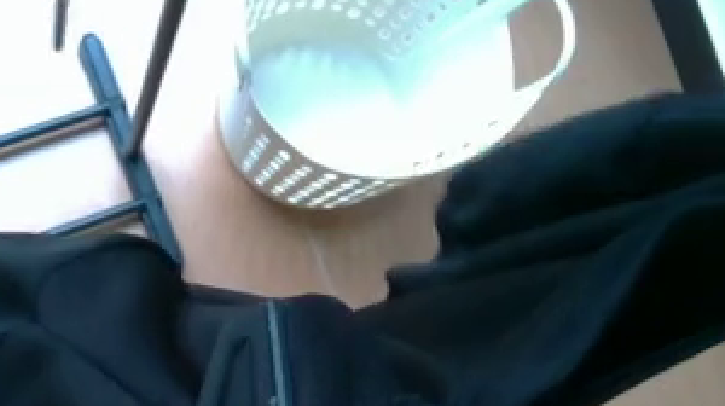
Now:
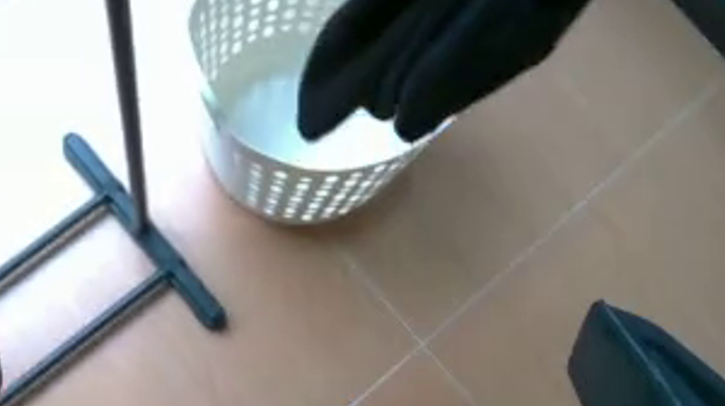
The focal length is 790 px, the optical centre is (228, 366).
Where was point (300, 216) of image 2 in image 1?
[287, 197]
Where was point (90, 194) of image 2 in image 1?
[91, 102]
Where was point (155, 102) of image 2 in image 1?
[186, 33]
